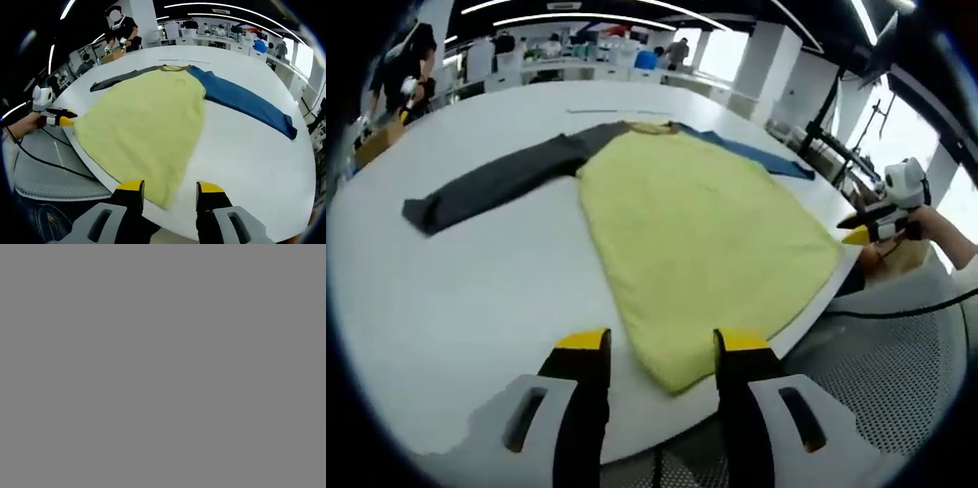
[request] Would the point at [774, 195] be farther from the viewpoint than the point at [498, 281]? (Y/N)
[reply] Y
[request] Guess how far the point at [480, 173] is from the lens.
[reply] 21.2 centimeters or so.
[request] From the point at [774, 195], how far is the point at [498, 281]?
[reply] Somewhere around 39.4 centimeters.
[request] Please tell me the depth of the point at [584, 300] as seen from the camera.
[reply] It's 14.9 centimeters away.
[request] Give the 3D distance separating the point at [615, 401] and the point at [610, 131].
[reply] Approximately 39.3 centimeters.
